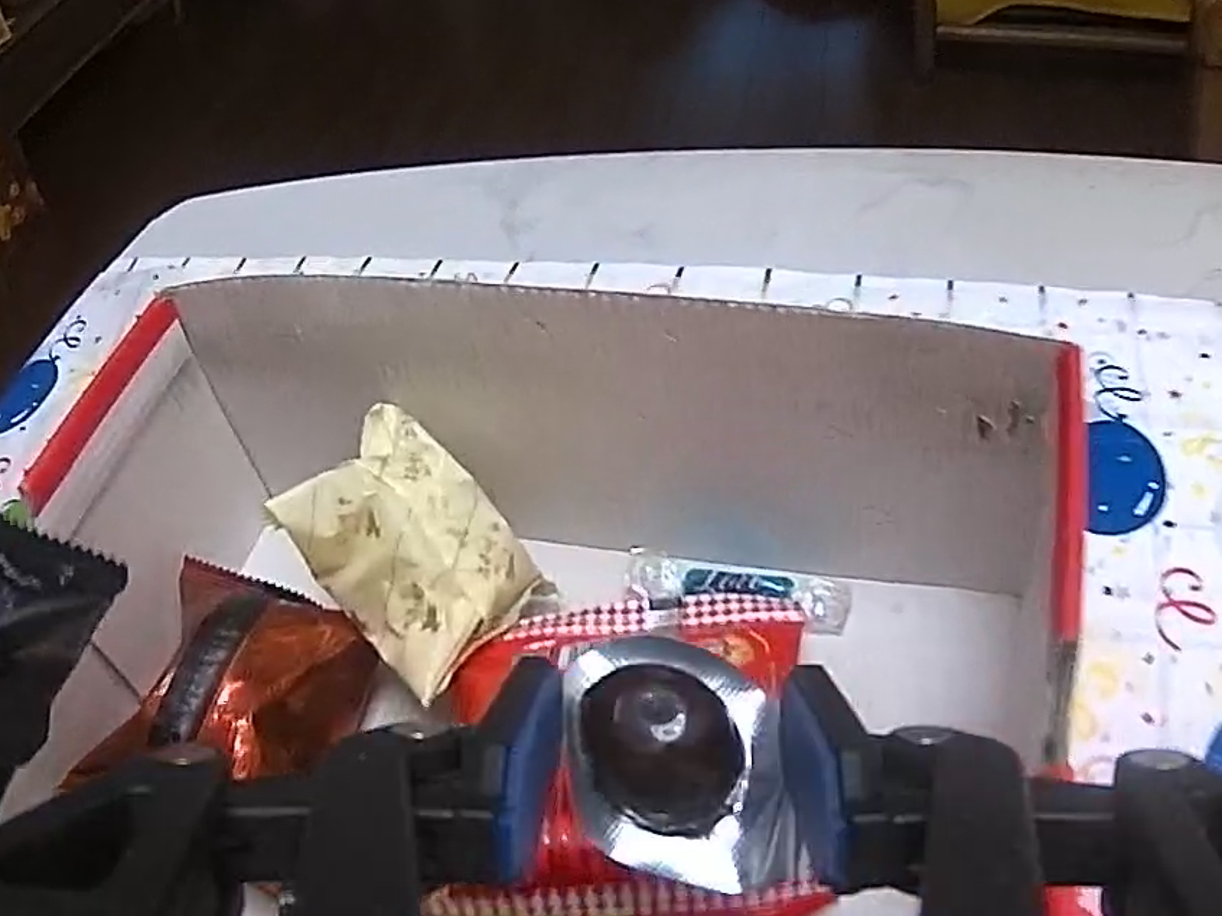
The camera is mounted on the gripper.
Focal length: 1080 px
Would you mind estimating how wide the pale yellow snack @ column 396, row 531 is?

about 64 millimeters

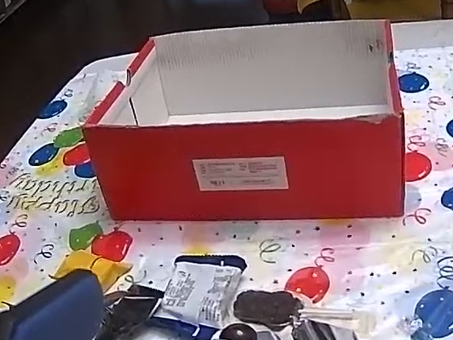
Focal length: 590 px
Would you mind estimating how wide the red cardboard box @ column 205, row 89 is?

about 277 millimeters

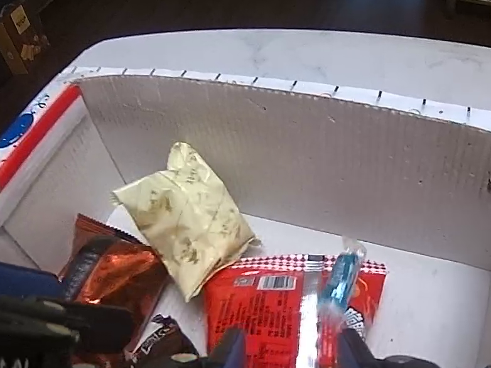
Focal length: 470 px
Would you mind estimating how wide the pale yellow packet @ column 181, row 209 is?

about 55 millimeters

